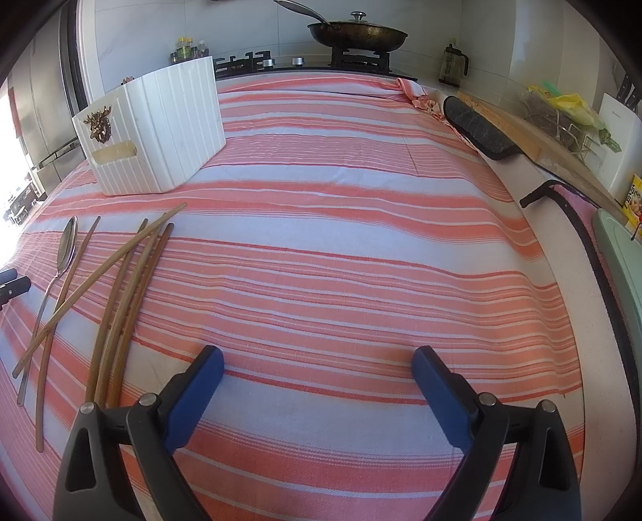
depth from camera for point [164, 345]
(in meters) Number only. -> 0.114
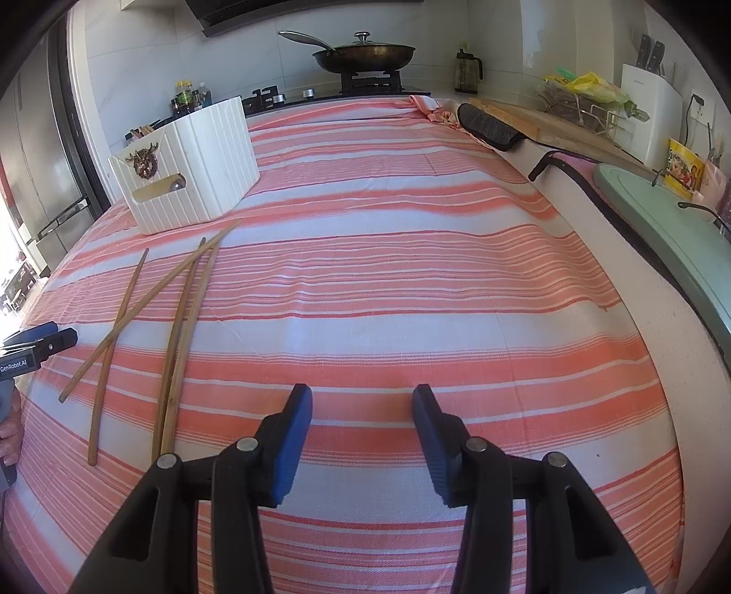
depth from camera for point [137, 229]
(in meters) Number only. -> 0.303
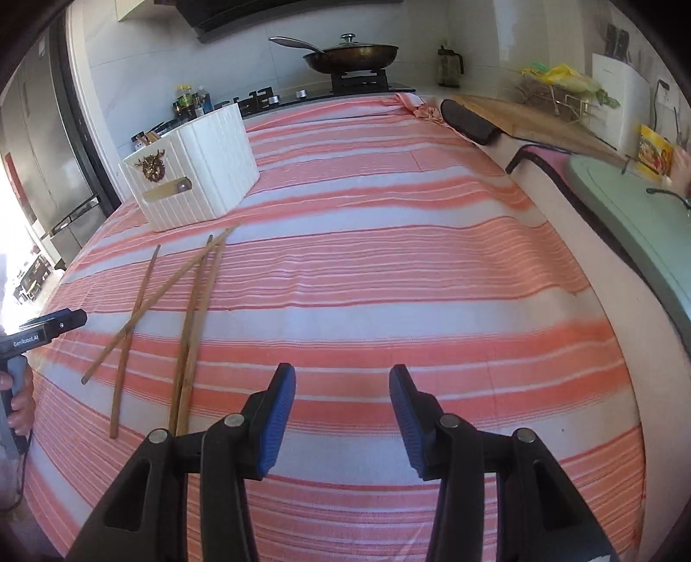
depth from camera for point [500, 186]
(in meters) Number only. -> 0.245
